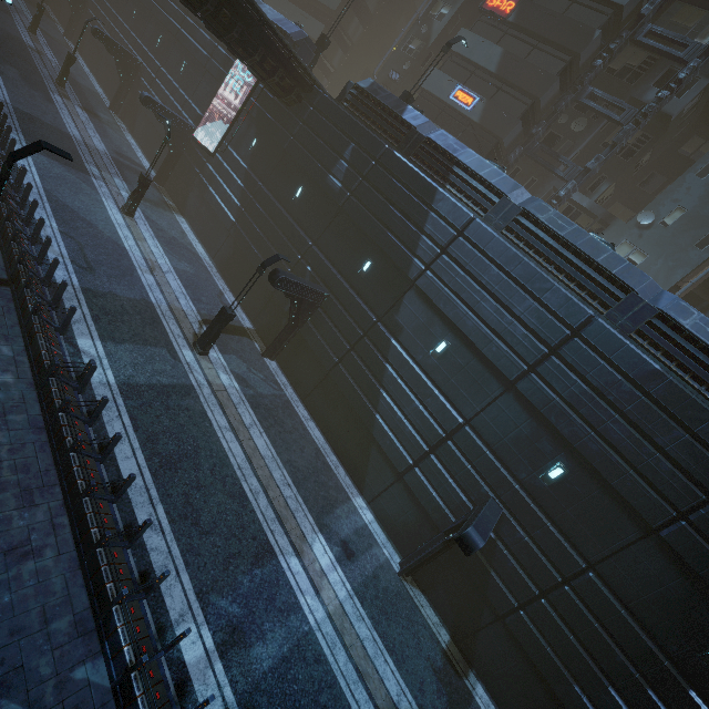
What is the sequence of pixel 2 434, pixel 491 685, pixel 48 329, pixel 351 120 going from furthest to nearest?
pixel 351 120, pixel 491 685, pixel 48 329, pixel 2 434

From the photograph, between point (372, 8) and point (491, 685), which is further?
point (372, 8)

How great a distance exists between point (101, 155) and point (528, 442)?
1188 inches

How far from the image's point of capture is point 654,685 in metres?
10.6

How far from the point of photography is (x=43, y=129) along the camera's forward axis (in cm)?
2055

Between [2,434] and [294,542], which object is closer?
[2,434]

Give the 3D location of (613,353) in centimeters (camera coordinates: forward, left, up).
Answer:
(1183, -863, 2)

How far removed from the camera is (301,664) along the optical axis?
933 centimetres

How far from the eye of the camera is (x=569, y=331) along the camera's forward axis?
12.6 meters

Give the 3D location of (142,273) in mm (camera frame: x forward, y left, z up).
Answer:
(17016, 10183, 3908)

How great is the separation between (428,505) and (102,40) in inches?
1601

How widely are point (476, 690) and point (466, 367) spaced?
11697 mm

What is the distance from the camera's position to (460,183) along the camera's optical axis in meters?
15.5

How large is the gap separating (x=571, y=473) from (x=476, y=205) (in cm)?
1118

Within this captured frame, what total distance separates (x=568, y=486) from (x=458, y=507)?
4009mm

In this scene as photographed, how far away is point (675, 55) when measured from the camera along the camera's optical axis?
800 inches

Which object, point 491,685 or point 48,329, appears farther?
point 491,685

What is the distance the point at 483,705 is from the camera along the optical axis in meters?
12.5

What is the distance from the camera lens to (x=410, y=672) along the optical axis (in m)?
11.4

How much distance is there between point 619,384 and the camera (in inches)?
460

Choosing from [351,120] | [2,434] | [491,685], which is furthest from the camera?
[351,120]

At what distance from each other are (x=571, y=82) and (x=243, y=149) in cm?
2257

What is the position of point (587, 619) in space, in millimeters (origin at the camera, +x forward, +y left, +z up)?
(11562, -7606, -8654)
